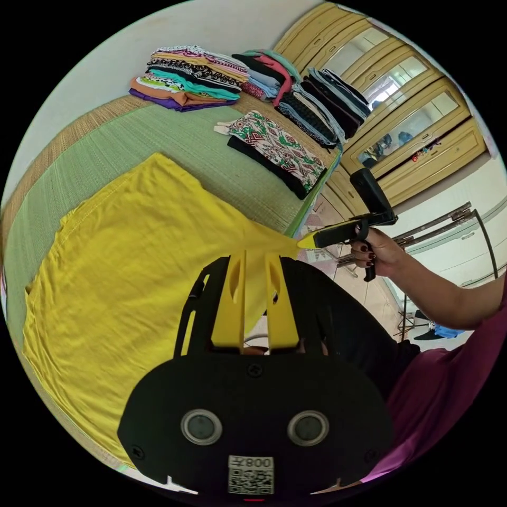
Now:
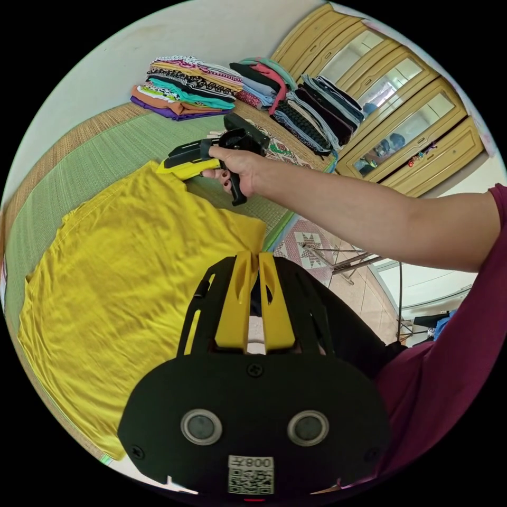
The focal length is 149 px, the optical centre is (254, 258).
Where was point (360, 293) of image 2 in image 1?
[364, 286]
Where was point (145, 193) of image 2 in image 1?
[152, 188]
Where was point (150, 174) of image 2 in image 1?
[157, 168]
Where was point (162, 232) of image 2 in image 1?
[177, 232]
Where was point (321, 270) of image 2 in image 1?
[326, 263]
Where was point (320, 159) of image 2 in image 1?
[327, 152]
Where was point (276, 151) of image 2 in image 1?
[285, 143]
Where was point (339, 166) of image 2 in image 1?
[344, 159]
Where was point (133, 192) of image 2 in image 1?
[139, 188]
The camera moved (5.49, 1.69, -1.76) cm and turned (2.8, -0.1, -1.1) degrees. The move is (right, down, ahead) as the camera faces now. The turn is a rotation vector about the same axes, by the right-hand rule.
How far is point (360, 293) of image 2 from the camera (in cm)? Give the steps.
Match in image 1: (364, 286)
Lens distortion: too large to triangulate
Depth: about 190.6 cm
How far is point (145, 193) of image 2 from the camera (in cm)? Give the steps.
Match in image 1: (152, 188)
Lens distortion: too large to triangulate
Depth: about 34.1 cm
